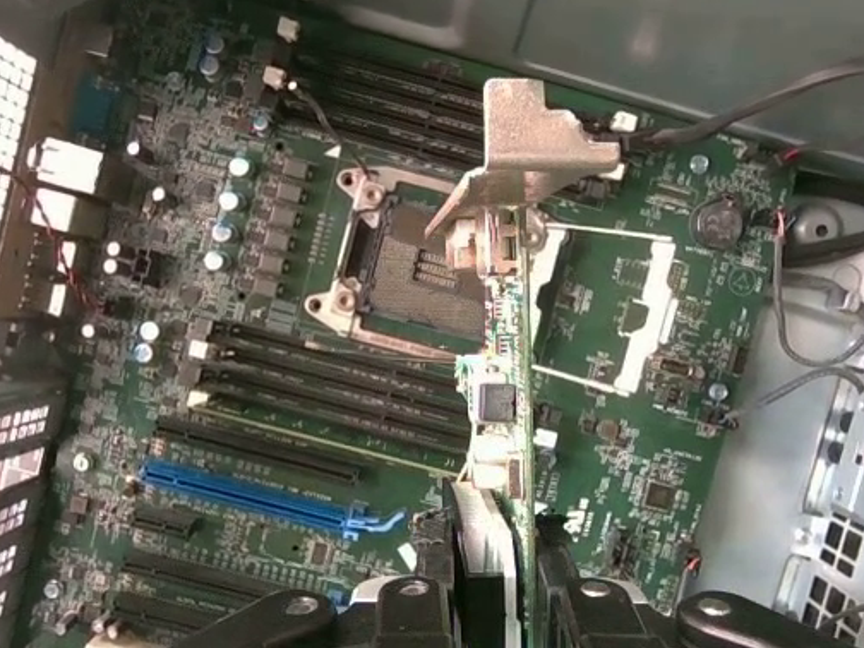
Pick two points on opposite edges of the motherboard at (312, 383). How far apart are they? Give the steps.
Real span: about 28.1 cm
Opposite edges: (76, 327), (709, 477)
Span in pixels = sqrt((709 - 76)^2 + (477 - 327)^2) = 651 px
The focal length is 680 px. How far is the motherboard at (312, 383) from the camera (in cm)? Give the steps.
Depth = focal length * real span / span in pixels = 680 * 28.1 / 651 = 29.4 cm
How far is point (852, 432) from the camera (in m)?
0.230
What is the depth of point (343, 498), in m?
0.296
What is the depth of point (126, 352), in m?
0.292
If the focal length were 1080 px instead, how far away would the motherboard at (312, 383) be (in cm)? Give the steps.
Depth = focal length * real span / span in pixels = 1080 * 28.1 / 651 = 46.6 cm
